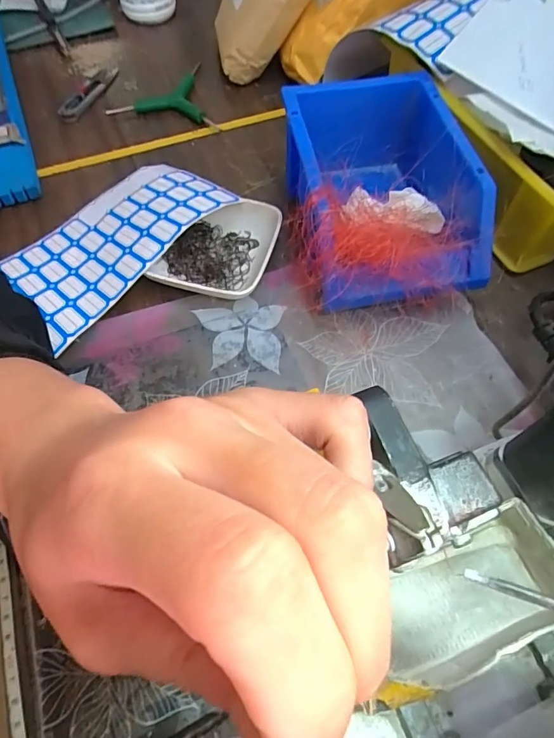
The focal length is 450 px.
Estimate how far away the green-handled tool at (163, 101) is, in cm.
46.3
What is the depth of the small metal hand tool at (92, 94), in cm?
47.7
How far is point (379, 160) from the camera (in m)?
0.304
